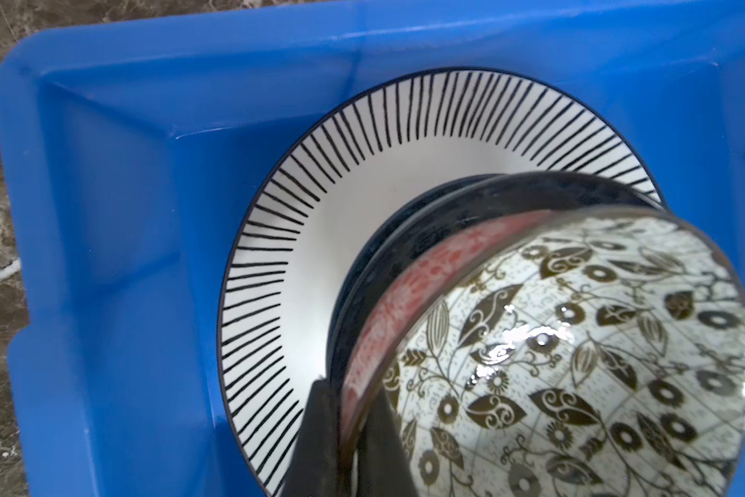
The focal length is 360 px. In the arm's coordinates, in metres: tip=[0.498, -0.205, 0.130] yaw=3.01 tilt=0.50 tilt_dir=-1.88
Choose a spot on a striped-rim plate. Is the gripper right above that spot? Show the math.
Striped-rim plate: pixel (336, 164)
Spot straight below the gripper: (341, 406)
Error right in the image ≈ 0.004 m
Error up in the image ≈ 0.066 m
Image right, in the arm's axes = (cos(yaw), sin(yaw)) = (cos(3.01), sin(3.01)) = (-0.991, 0.131)
Image up, in the arm's axes = (-sin(yaw), cos(yaw)) = (-0.131, -0.991)
Move = error right * image right + error up * image up = 0.004 * (-0.991, 0.131) + 0.066 * (-0.131, -0.991) = (-0.013, -0.065) m
Goal = tip + move = (0.498, -0.205) + (-0.013, -0.065) = (0.485, -0.270) m
Distance to move = sqrt((-0.013)^2 + (-0.065)^2) = 0.066 m
Lined up (within 0.02 m)? 0.066 >= 0.02, so no
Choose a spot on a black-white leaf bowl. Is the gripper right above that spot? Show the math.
Black-white leaf bowl: pixel (588, 348)
Spot straight below the gripper: (341, 406)
Error right in the image ≈ 0.094 m
Error up in the image ≈ 0.000 m
Image right, in the arm's axes = (cos(yaw), sin(yaw)) = (cos(3.01), sin(3.01)) = (-0.991, 0.131)
Image up, in the arm's axes = (-sin(yaw), cos(yaw)) = (-0.131, -0.991)
Move = error right * image right + error up * image up = 0.094 * (-0.991, 0.131) + 0.000 * (-0.131, -0.991) = (-0.093, 0.012) m
Goal = tip + move = (0.498, -0.205) + (-0.093, 0.012) = (0.405, -0.193) m
Distance to move = sqrt((-0.093)^2 + 0.012^2) = 0.094 m
Lined up (within 0.02 m)? 0.094 >= 0.02, so no
